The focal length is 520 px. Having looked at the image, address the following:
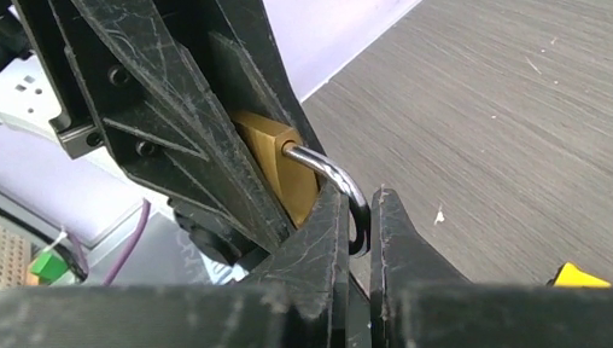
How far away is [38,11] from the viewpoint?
177mm

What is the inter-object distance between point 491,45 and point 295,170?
0.519 metres

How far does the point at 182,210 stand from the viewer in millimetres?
457

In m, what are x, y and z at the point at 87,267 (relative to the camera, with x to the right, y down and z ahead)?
(-0.304, 0.130, 0.783)

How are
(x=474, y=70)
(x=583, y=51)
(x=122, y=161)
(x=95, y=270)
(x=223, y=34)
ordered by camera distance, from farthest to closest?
(x=95, y=270) → (x=474, y=70) → (x=583, y=51) → (x=122, y=161) → (x=223, y=34)

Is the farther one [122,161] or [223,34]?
[122,161]

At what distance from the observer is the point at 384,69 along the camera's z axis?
0.689 meters

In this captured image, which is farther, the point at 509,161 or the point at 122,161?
the point at 509,161

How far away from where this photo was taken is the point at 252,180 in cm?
15.7

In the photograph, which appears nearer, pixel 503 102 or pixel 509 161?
pixel 509 161

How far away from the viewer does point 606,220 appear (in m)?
0.394

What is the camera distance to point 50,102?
473 millimetres

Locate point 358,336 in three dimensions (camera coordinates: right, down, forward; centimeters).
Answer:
(4.7, 14.2, 46.3)

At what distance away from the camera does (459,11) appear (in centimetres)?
67.3

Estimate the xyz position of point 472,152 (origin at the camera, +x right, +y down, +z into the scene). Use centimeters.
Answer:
(16.9, -2.1, 51.6)

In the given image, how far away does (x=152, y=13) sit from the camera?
0.155m

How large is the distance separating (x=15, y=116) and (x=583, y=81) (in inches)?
20.68

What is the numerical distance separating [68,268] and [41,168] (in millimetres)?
152

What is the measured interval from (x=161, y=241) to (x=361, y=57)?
37.0 centimetres

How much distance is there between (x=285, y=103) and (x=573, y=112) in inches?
16.00

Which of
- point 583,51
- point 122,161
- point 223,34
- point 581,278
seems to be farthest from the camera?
point 583,51

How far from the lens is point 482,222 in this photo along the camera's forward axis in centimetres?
46.1
